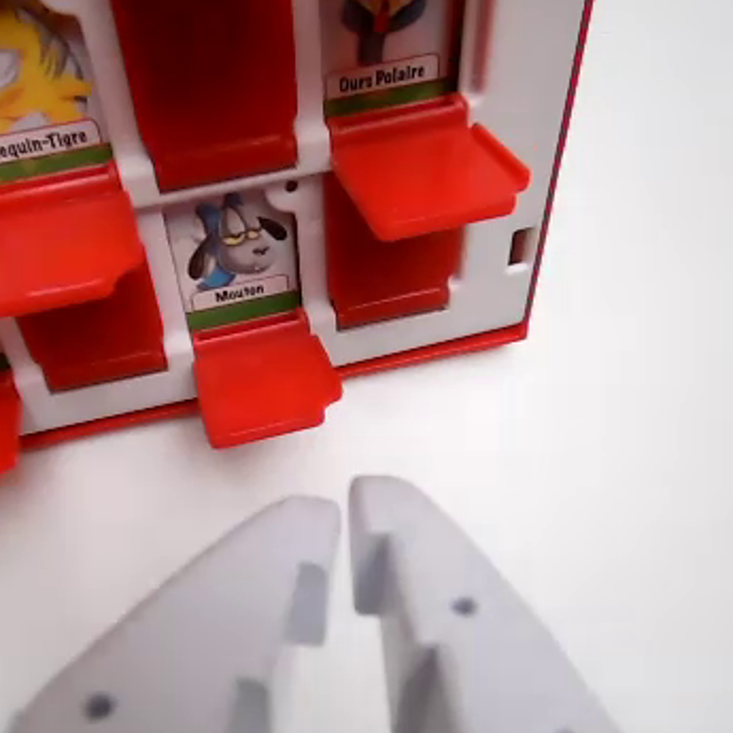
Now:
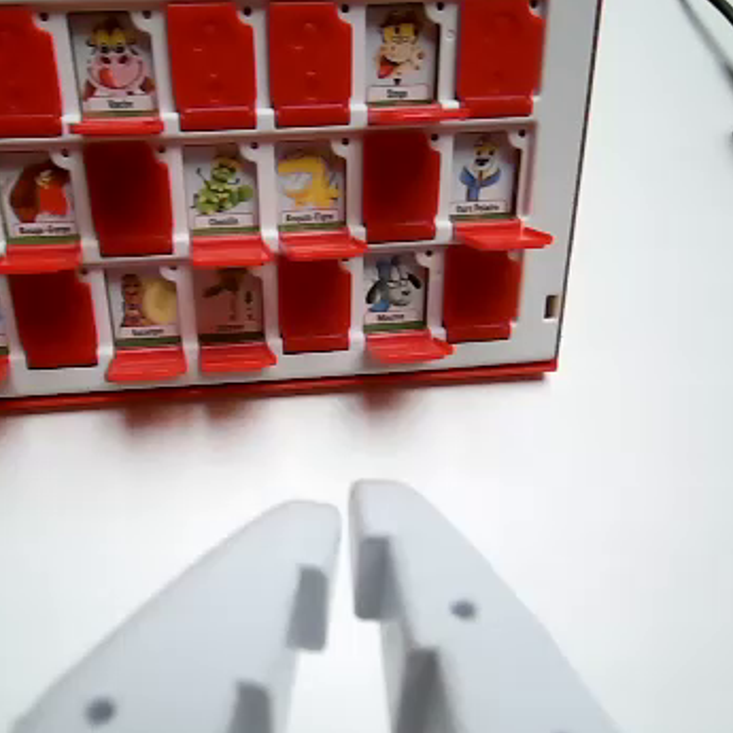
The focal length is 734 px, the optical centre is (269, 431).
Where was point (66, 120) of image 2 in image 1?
out of view
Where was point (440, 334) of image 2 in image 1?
[327, 321]
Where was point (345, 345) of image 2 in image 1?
[159, 364]
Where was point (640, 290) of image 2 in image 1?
[665, 154]
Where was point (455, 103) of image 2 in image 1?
out of view
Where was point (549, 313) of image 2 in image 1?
[517, 257]
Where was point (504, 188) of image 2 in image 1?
[436, 28]
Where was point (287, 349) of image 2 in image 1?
[56, 386]
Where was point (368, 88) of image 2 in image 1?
out of view
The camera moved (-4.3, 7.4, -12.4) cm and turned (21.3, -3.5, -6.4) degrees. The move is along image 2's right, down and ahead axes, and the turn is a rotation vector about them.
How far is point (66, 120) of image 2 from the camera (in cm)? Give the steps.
Match in image 1: out of view, so can't triangulate
Estimated depth ≈ 23.7 cm
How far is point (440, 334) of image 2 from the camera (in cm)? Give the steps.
Match in image 1: (327, 321)
Lens distortion: small
Without the rotation = (327, 321) rotated by (-21.3, 3.5, 6.4) degrees = (371, 607)
Parallax in y = 607 − 334 = 273 px
Pixels from centre = 607 − 431 = 176 px
Depth = (focal length × move down − pixels from centre × move ahead) / parallax = (734 × 7.4 − 176 × (-12.4)) / 273 = (5431.6 − (-2182.4)) / 273 = 7614 / 273 = 27.9 cm
